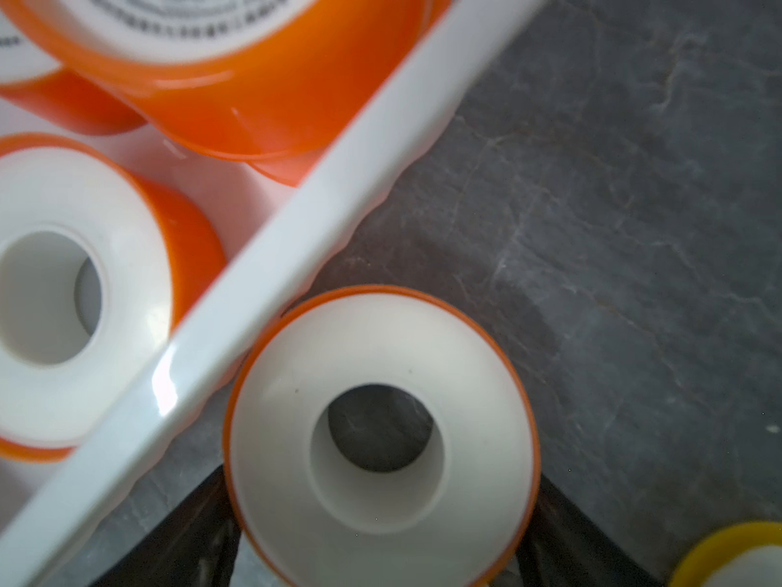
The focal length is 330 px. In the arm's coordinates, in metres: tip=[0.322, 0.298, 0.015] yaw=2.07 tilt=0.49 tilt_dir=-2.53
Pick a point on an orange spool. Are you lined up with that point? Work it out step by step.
Orange spool: pixel (187, 265)
Going straight down, the gripper lands at: (377, 479)
Offset right in the picture ≈ -0.045 m
Offset up in the picture ≈ 0.056 m
Picture right, in the arm's axes = (cos(yaw), sin(yaw)) = (cos(2.07), sin(2.07)) = (-0.479, 0.878)
Picture up, in the arm's axes = (-sin(yaw), cos(yaw)) = (-0.878, -0.479)
Move = offset right × picture right + offset up × picture up = -0.045 × (-0.479, 0.878) + 0.056 × (-0.878, -0.479) = (-0.028, -0.066) m
New position = tip + move = (0.322, 0.298) + (-0.028, -0.066) = (0.294, 0.232) m
Distance to move = √((-0.028)² + (-0.066)²) = 0.072 m
Lined up (within 0.02 m)? 0.072 ≥ 0.02, so no
